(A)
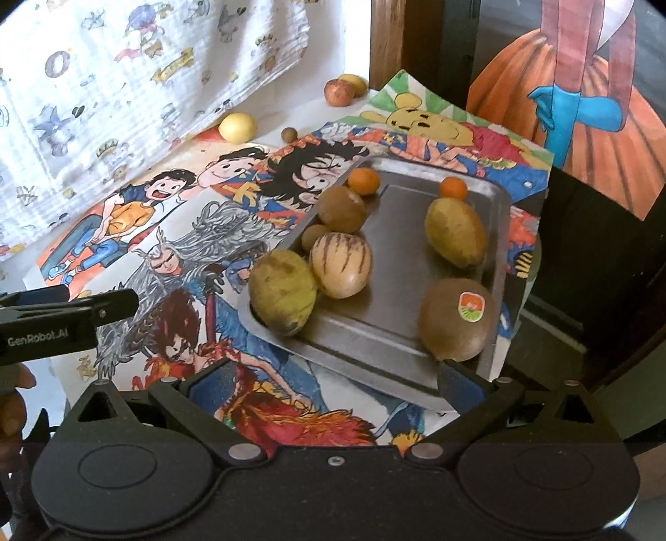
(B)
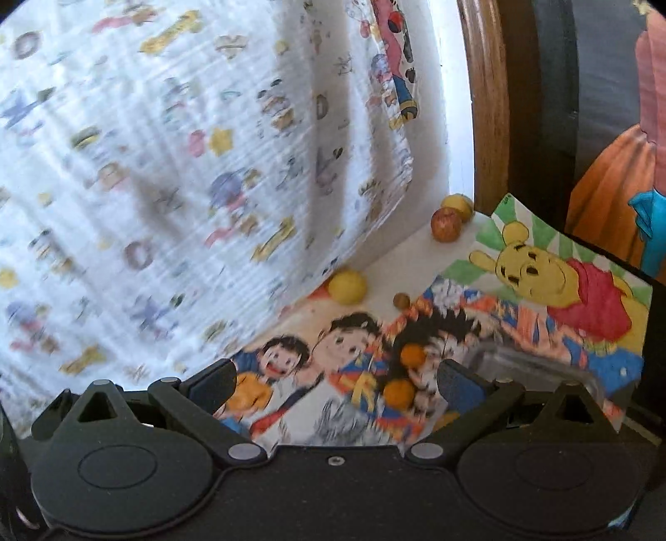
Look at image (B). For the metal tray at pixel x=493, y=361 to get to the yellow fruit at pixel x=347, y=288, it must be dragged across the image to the left.
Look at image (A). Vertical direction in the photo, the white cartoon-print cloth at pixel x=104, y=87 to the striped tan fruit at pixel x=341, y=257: down.
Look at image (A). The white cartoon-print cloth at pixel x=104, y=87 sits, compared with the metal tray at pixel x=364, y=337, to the left in the photo.
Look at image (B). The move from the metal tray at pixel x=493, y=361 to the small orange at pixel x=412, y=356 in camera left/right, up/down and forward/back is 11.3 cm to the left, 1.1 cm up and 1.7 cm forward.
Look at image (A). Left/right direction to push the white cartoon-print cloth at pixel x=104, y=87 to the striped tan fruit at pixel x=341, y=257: right.
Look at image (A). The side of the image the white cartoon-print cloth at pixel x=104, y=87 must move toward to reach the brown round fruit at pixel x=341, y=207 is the right.
